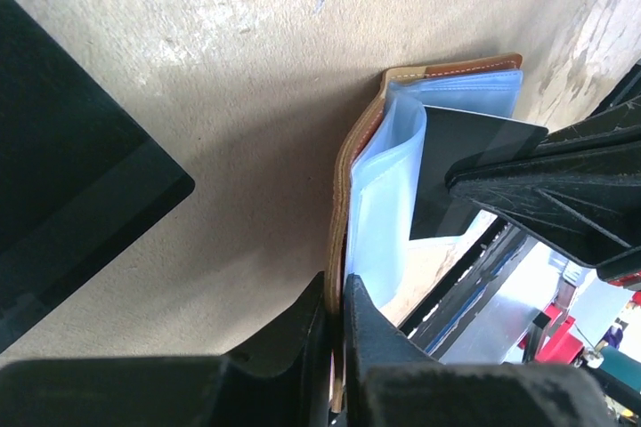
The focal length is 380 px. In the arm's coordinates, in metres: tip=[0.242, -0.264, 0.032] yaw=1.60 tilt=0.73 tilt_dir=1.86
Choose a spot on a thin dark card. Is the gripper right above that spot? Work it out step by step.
Thin dark card: at (458, 164)
Spot straight below the gripper: (301, 245)
Gap right in the picture ≈ 0.070 m
Gap up in the picture ≈ 0.025 m
Picture right, in the arm's axes = (cos(yaw), sin(yaw)) = (cos(1.60), sin(1.60)) = (-0.029, 1.000)
Picture up, in the arm's axes = (-sin(yaw), cos(yaw)) = (-1.000, -0.029)
Move = gap right × picture right + gap up × picture up = 0.070 × (-0.029, 1.000) + 0.025 × (-1.000, -0.029) = (-0.027, 0.069) m
Target = tip + move = (0.242, -0.264) + (-0.027, 0.069) = (0.215, -0.195) m
Distance to move = √((-0.027)² + 0.069²) = 0.074 m
Lined up (within 0.02 m)? 0.074 ≥ 0.02, so no
